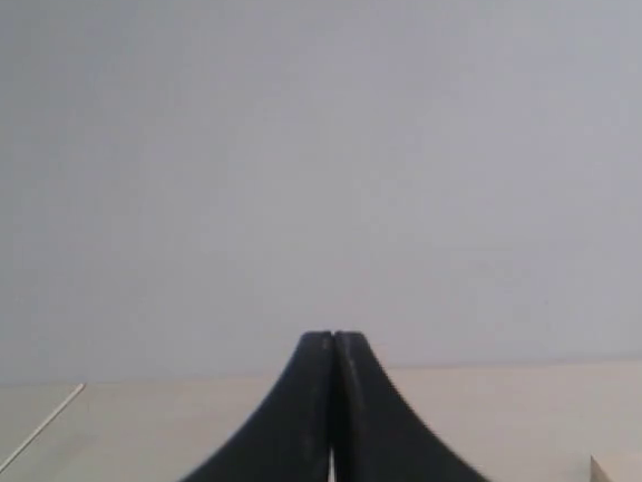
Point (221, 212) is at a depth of 66 cm.
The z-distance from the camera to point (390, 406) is 9 cm.
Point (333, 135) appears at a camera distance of 63 cm.
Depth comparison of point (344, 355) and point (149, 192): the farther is point (149, 192).
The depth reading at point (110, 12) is 60 cm.
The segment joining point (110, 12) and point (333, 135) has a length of 28 cm.
